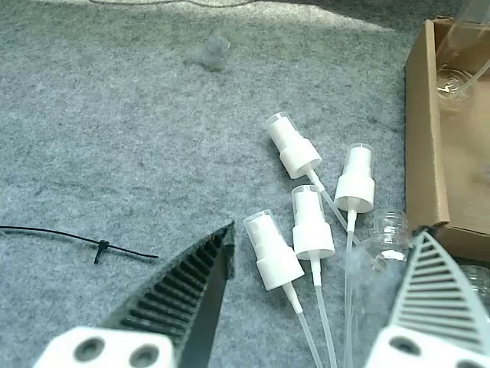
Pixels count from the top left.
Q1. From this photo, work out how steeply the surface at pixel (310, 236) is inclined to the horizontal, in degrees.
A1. 11 degrees

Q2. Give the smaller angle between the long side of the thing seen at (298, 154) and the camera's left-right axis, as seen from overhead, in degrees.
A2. 59 degrees

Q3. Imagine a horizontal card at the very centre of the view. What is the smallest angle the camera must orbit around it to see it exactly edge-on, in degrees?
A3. 64 degrees

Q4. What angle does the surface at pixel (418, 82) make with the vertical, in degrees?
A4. 3 degrees

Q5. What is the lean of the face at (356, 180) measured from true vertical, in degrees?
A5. 70 degrees

